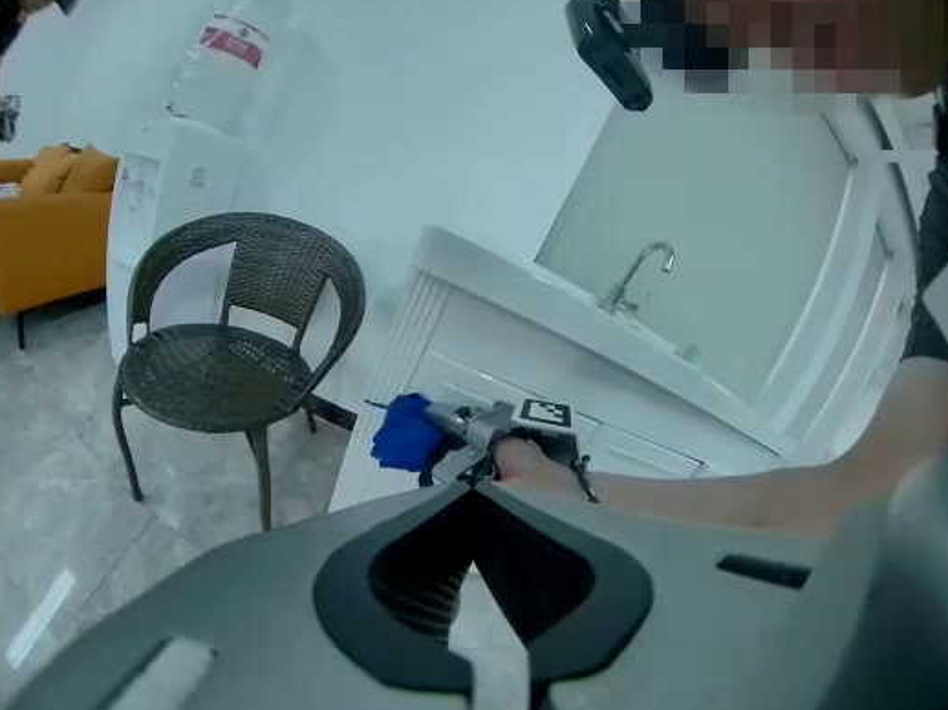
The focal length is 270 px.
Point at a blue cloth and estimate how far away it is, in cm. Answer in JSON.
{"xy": [407, 438], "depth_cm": 30.6}
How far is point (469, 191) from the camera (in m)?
0.720
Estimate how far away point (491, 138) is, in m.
0.665
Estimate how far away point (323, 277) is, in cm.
66.9
